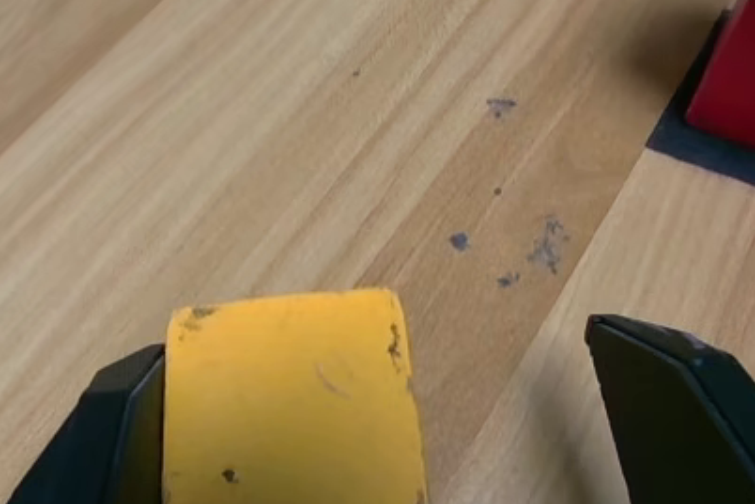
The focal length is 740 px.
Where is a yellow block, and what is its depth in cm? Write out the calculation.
Location: (295, 471)
Edges: (164, 452), (419, 432)
Size in pixels = √((419 - 164)² + (452 - 432)²) = 256 px
Physical size ≈ 3.7 cm
Distance from the camera = focal length × physical size / size in pixels = 740 × 3.7 / 256 = 10.7 cm
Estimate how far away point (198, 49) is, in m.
0.203
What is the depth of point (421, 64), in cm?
19.4
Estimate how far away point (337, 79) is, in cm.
19.4
